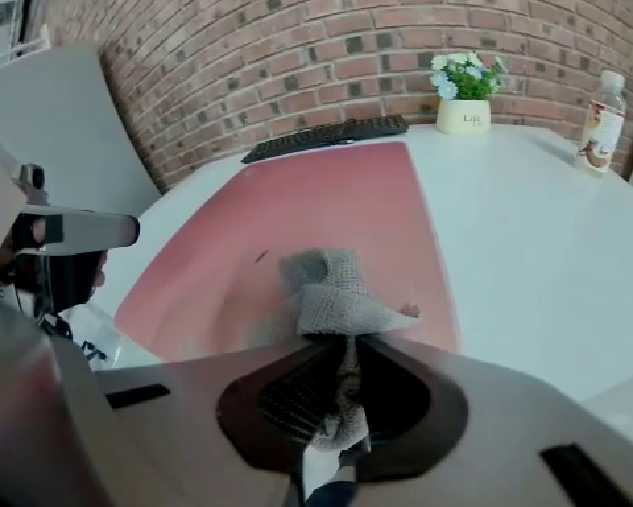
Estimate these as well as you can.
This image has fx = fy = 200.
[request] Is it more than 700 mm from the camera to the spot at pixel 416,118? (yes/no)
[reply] no
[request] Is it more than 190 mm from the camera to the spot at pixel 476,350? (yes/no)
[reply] no
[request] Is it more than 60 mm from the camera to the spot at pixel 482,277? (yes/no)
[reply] yes
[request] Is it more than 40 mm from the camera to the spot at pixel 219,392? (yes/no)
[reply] yes
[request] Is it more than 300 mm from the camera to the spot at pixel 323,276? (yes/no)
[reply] no
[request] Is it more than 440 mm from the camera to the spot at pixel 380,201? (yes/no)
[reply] no
